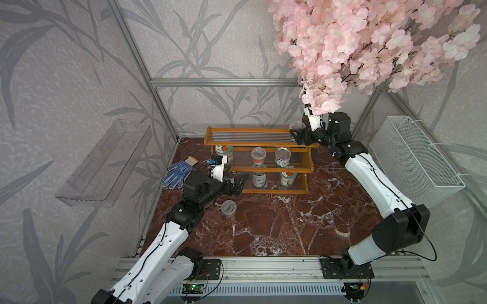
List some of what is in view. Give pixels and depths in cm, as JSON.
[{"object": "orange wooden three-tier shelf", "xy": [274, 162], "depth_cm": 89.4}, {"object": "clear seed jar", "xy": [295, 125], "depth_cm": 80.1}, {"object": "clear seed jar", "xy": [228, 206], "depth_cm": 86.6}, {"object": "pink blossom tree crown", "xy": [330, 61], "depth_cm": 47.4}, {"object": "aluminium horizontal back bar", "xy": [156, 83], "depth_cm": 95.2}, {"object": "jar with red green lid", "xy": [224, 150], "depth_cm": 85.0}]
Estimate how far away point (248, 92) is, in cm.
103.5
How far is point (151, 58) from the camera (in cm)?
88.5
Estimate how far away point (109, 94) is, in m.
0.728
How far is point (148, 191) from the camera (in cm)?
97.8
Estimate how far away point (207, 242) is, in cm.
82.3
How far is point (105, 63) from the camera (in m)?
0.707
